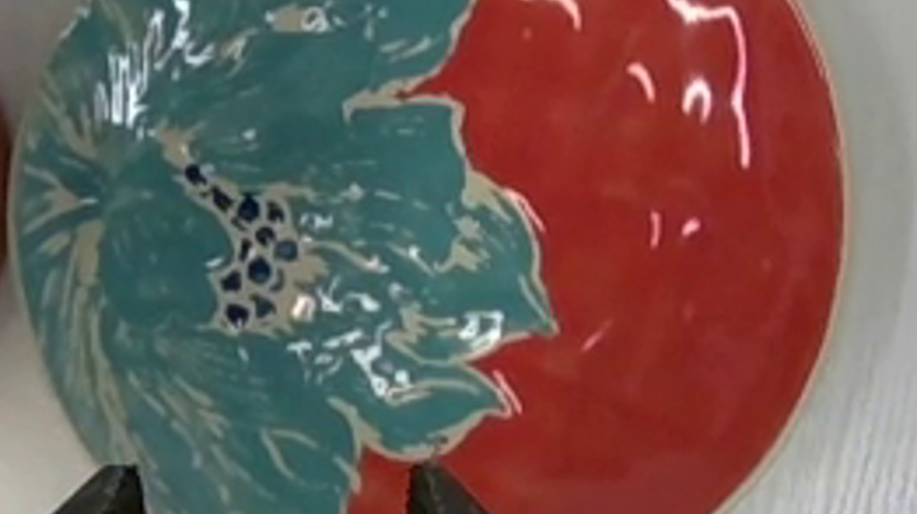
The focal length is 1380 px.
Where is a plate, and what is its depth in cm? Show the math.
Position in the image: (432, 145)
Edges: (23, 276), (836, 134)
Apparent size = sqrt((836 - 23)**2 + (276 - 134)**2) = 825 px
True size ~ 21.0 cm
Depth = focal length * true size / apparent size = 1380 * 21.0 / 825 = 35.1 cm
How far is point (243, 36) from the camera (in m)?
0.374
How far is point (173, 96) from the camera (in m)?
0.375
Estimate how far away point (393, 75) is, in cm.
36.7
